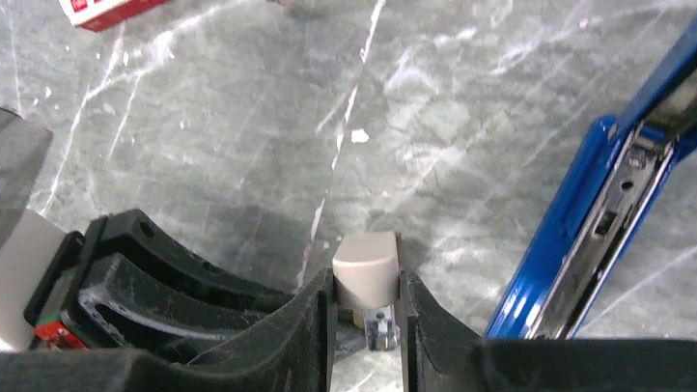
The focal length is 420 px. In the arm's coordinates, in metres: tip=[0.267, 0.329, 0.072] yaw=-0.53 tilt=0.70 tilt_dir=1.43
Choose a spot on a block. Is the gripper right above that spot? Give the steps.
Block: at (366, 266)
Going straight down, the gripper lands at: (370, 282)
Offset right in the picture ≈ 0.005 m
Offset up in the picture ≈ 0.011 m
Picture right, in the arm's axes = (cos(yaw), sin(yaw)) = (cos(-0.53), sin(-0.53)) = (0.863, -0.506)
Picture up, in the arm's axes = (-sin(yaw), cos(yaw)) = (0.506, 0.863)
Move = offset right × picture right + offset up × picture up = 0.005 × (0.863, -0.506) + 0.011 × (0.506, 0.863) = (0.010, 0.007) m
Target = tip + move = (0.267, 0.329) + (0.010, 0.007) = (0.277, 0.336) m
Distance to move = √(0.010² + 0.007²) = 0.012 m
Lined up (within 0.02 m)? 0.012 < 0.02, so yes
